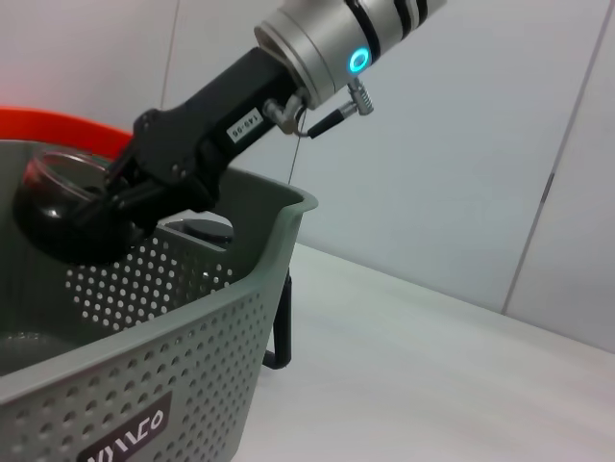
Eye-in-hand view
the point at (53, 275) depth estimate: 48.7 centimetres
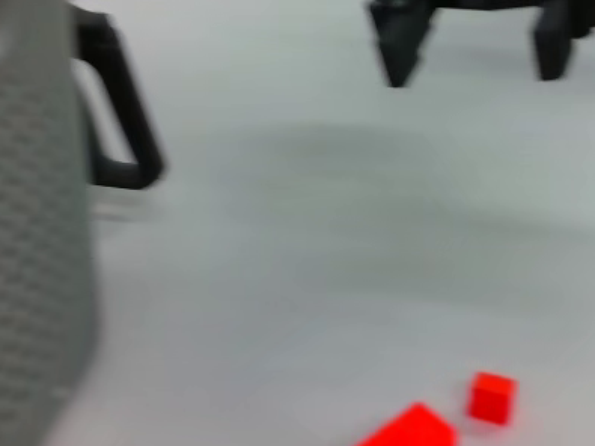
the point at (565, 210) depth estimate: 48.1 centimetres
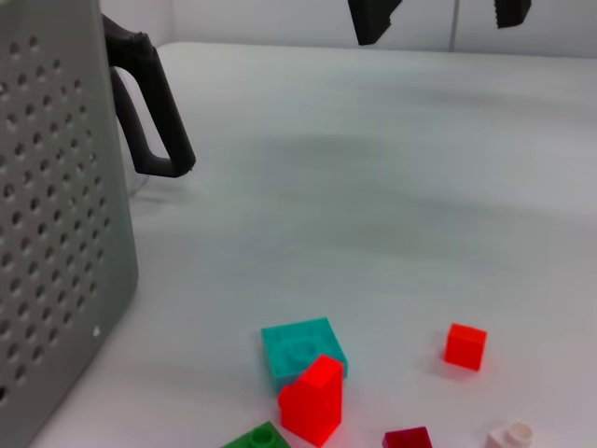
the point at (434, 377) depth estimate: 24.7 centimetres
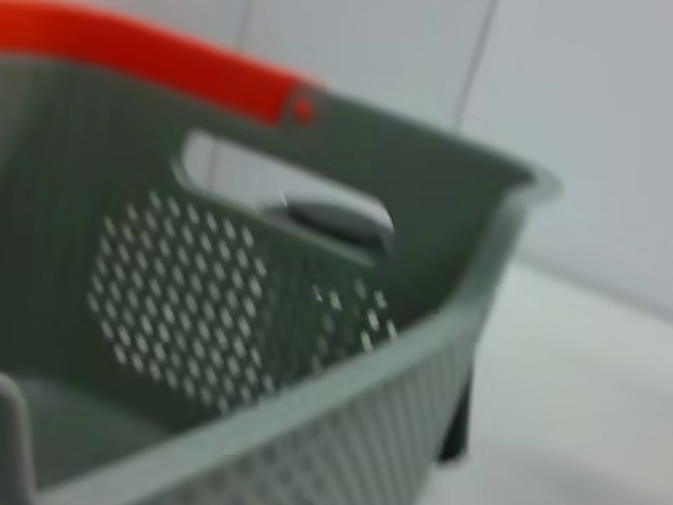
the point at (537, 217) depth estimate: 95.2 centimetres
